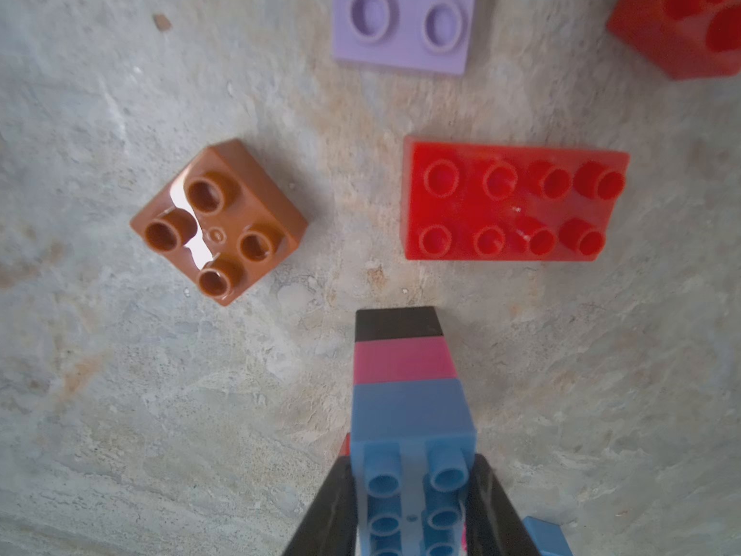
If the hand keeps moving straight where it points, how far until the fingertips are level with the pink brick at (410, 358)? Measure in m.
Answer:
0.021 m.
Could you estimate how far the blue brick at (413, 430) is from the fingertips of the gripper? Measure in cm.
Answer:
2.1 cm.
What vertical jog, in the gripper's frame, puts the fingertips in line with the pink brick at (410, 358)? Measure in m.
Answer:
Up 0.021 m.
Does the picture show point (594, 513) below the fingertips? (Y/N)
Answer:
Y.
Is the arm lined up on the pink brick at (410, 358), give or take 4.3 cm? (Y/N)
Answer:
Y.
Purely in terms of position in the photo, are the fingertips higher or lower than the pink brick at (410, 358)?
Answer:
Lower.
